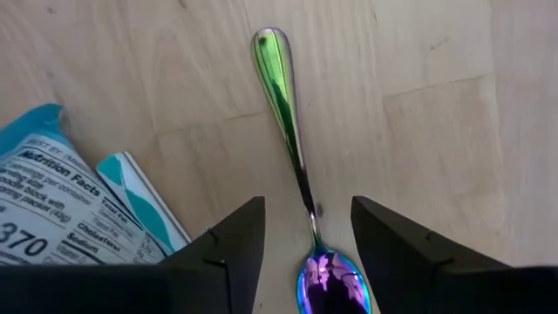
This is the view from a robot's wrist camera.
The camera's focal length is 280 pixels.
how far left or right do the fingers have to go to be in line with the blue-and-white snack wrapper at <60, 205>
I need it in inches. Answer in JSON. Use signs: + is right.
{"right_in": -3.2}
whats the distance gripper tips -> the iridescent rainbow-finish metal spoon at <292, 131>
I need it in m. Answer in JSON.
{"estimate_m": 0.031}
